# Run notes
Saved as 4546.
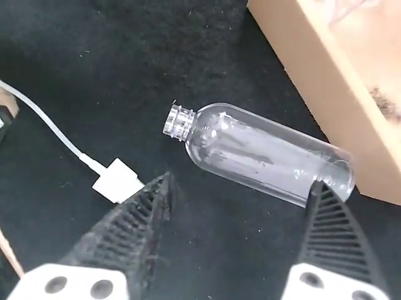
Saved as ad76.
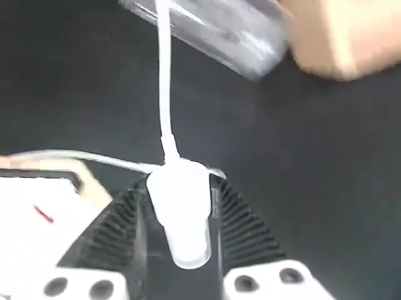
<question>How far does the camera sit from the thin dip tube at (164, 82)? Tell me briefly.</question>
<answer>About 19.2 cm from the camera.</answer>
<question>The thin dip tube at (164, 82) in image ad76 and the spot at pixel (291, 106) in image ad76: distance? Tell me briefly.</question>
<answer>Roughly 9.5 cm.</answer>
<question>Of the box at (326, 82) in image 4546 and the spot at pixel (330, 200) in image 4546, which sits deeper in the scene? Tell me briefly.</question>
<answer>I think the box at (326, 82) in image 4546.</answer>
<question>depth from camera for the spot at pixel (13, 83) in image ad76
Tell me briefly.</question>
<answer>Around 18.0 cm.</answer>
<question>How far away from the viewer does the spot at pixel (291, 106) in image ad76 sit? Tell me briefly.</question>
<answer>About 21.1 cm.</answer>
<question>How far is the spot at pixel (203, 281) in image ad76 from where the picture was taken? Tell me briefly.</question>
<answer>25.4 cm from the camera.</answer>
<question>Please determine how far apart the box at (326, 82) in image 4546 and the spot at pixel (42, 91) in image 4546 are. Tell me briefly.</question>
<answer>About 17.5 cm apart.</answer>
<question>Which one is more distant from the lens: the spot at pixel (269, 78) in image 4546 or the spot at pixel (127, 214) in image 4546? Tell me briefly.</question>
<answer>The spot at pixel (269, 78) in image 4546, by depth.</answer>
